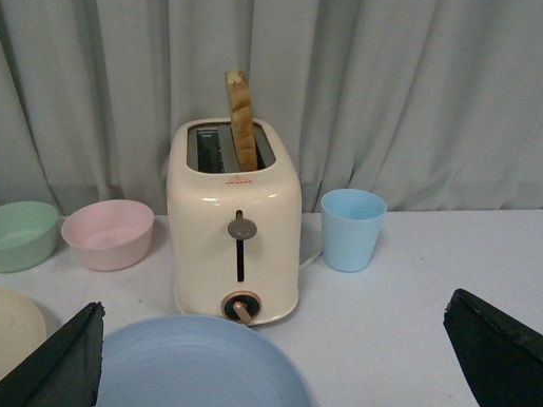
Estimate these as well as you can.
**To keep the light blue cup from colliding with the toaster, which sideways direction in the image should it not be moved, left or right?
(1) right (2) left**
(2) left

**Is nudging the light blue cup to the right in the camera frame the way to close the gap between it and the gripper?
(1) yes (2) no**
(2) no

